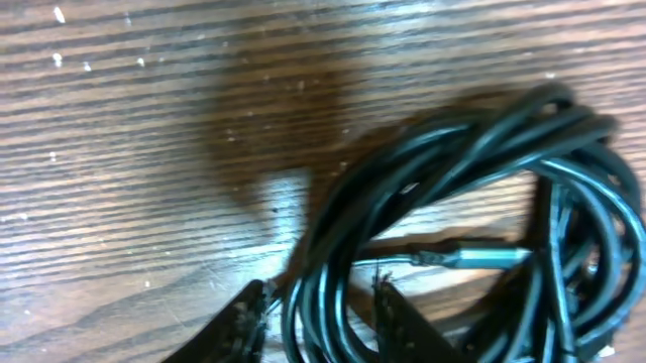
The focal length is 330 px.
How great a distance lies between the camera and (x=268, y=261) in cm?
11.4

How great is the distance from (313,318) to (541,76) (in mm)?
100

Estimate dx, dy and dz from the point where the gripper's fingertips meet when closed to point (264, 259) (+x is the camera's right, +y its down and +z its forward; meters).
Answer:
(-0.020, -0.007, 0.019)

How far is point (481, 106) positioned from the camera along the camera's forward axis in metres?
0.095

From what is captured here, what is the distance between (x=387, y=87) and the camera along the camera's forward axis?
0.300 feet

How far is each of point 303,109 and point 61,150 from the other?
0.231 ft

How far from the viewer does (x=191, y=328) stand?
0.125m

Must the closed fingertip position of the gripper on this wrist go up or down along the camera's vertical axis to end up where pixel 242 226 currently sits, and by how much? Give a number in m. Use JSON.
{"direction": "up", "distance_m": 0.019}

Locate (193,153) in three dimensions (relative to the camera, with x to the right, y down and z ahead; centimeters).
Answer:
(-3.8, -0.8, 9.6)

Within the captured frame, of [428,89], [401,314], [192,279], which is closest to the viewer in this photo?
[401,314]

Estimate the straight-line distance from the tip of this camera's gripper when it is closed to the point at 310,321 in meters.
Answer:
0.016

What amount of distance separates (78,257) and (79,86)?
0.191 feet

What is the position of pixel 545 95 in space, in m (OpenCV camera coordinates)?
(0.060, -0.024, 0.088)

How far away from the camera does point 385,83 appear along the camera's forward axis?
9.1cm

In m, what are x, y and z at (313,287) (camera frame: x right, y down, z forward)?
(-0.003, 0.032, 0.100)

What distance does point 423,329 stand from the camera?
0.216ft

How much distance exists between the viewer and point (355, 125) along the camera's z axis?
0.096m

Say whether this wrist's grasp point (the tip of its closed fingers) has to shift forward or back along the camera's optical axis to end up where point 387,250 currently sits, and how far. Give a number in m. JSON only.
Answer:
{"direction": "forward", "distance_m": 0.020}

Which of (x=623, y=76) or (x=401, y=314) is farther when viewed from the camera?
(x=623, y=76)

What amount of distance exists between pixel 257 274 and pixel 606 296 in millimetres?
117

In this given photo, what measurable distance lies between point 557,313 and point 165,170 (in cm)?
13.5

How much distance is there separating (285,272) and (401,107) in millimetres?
69

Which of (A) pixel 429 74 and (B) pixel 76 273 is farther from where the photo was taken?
(B) pixel 76 273

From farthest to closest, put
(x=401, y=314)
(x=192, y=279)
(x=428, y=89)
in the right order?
(x=192, y=279) → (x=428, y=89) → (x=401, y=314)

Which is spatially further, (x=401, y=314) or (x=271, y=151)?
(x=271, y=151)

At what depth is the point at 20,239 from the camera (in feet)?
0.342

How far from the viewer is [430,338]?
6.2 centimetres
